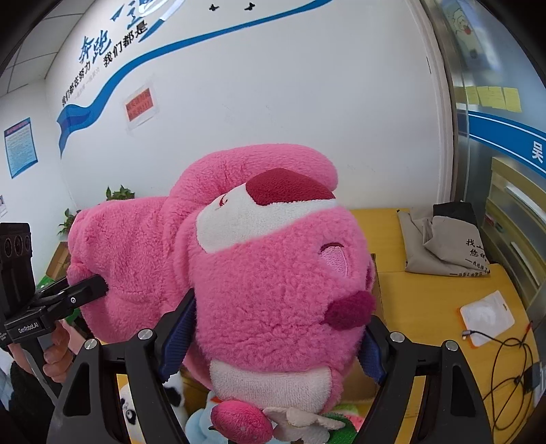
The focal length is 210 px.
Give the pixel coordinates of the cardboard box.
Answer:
(374, 273)

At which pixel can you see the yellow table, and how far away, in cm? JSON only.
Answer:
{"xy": [427, 301], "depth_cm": 39.0}

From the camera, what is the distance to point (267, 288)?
0.077 meters

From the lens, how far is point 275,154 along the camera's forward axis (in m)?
0.112

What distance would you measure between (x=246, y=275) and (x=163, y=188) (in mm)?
1182

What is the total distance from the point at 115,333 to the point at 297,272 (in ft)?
0.483

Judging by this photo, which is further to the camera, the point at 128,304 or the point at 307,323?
the point at 128,304

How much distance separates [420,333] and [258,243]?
46.5 centimetres

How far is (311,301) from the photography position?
7.3 cm

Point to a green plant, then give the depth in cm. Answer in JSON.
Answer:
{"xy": [116, 195], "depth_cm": 111.3}

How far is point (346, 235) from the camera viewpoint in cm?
8.1

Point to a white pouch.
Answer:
[486,318]

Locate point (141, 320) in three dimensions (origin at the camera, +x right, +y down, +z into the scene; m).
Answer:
(-0.088, 0.058, 0.116)

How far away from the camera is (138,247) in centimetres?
12.5

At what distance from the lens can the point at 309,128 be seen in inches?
28.05

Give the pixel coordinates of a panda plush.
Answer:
[130,410]

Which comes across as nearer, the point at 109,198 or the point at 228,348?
the point at 228,348

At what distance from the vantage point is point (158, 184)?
1055mm

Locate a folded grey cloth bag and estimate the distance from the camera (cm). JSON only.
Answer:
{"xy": [440, 246], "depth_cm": 44.8}

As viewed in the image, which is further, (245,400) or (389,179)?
(389,179)

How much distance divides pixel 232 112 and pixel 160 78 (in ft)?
1.523

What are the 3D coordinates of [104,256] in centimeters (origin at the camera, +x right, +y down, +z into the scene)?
(-12.2, 1.5, 11.9)

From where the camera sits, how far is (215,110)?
75.5 cm
